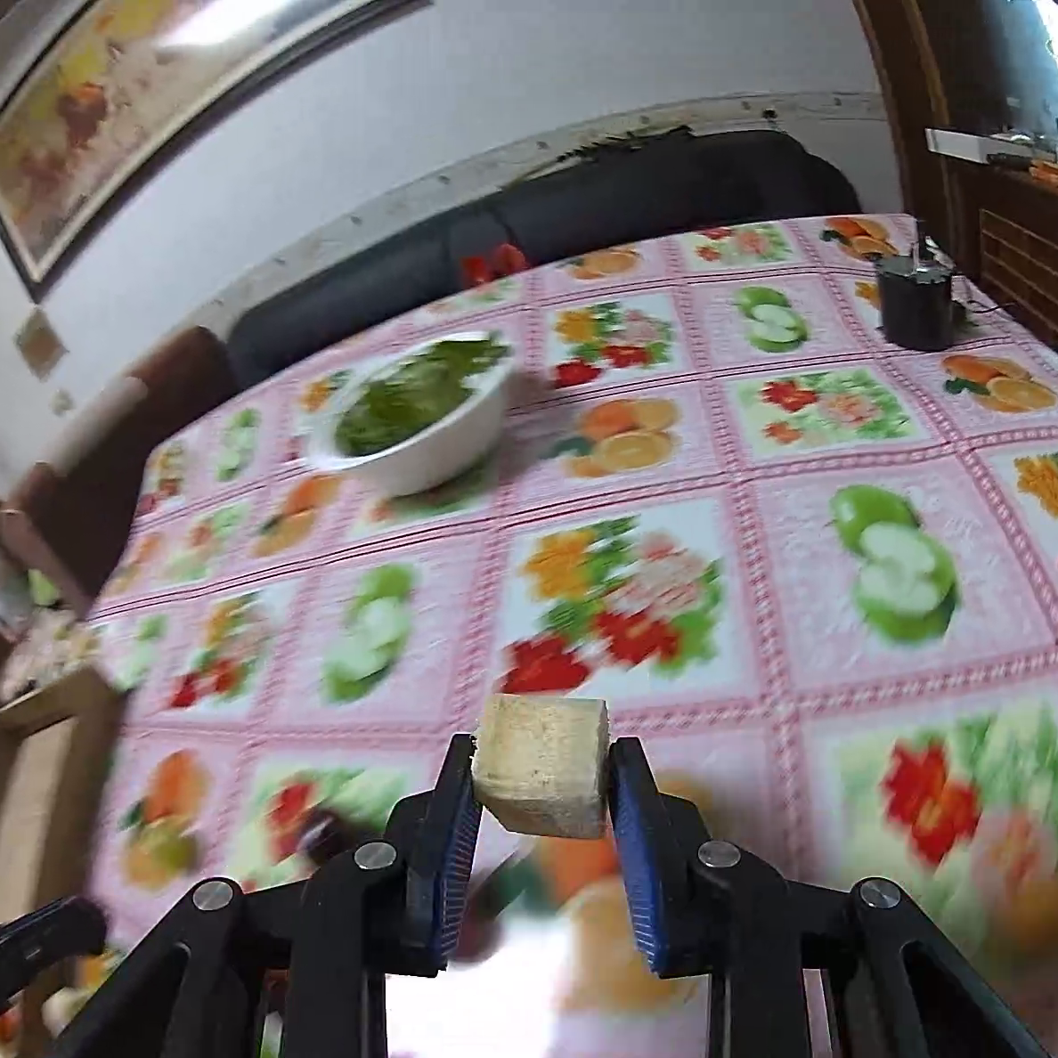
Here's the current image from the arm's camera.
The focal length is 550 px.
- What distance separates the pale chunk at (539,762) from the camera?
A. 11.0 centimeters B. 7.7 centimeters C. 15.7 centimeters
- A.
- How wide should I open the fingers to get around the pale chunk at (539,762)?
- 2.7 centimeters.
